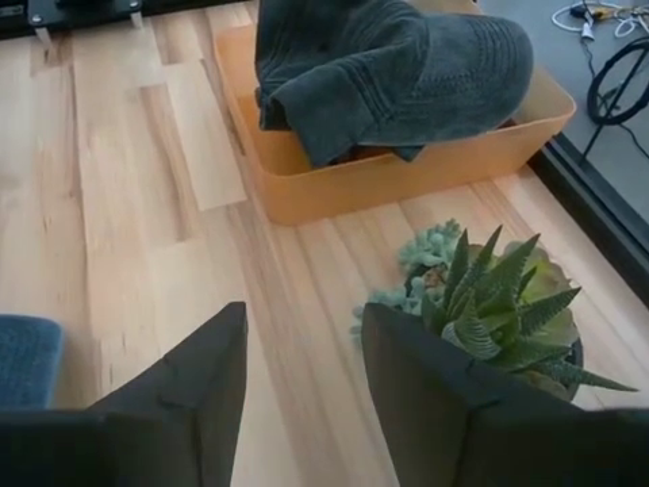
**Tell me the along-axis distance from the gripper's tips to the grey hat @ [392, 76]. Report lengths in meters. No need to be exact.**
0.19 m

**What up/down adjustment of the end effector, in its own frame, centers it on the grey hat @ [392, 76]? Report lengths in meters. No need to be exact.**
0.06 m up

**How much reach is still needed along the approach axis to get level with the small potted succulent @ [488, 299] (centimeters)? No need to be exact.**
7 cm

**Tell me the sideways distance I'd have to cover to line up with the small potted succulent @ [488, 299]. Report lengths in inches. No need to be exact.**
3 in to the right

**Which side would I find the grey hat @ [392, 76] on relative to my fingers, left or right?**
right

